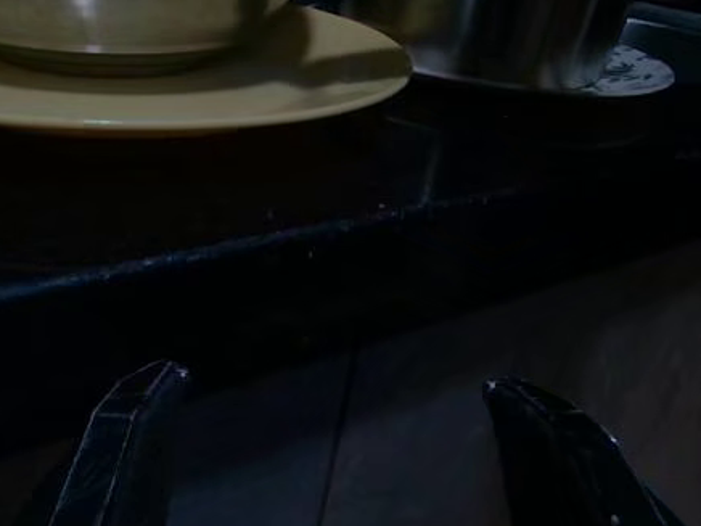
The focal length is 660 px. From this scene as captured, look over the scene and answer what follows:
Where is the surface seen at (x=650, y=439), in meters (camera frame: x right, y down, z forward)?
(0.244, 0.145, 0.544)

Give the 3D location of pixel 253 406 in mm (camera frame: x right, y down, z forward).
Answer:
(-36, 52, 230)

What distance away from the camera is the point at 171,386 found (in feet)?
0.312

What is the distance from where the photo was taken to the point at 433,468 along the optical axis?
33.6cm

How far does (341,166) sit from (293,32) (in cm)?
11.4

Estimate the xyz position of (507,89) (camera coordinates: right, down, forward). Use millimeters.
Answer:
(74, -82, 323)

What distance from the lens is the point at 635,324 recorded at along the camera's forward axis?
41.6cm

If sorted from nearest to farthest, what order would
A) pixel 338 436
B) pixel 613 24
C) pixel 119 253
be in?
1. pixel 119 253
2. pixel 338 436
3. pixel 613 24

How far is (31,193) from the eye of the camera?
0.174 meters

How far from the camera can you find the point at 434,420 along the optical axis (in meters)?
0.315

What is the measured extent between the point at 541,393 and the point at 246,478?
176mm

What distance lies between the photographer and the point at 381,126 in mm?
275

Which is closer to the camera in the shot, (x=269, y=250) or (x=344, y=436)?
(x=269, y=250)

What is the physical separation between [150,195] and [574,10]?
227 mm

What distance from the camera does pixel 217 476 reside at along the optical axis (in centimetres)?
23.7

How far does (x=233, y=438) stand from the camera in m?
0.233

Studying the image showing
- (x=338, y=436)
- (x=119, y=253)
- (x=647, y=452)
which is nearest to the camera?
(x=119, y=253)

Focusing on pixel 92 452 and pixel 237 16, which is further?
pixel 237 16

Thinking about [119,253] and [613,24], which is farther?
[613,24]

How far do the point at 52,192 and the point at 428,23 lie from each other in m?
0.197

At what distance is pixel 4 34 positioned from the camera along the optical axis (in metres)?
0.207

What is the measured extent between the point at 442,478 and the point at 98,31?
0.886ft

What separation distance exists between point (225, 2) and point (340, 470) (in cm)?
19.5
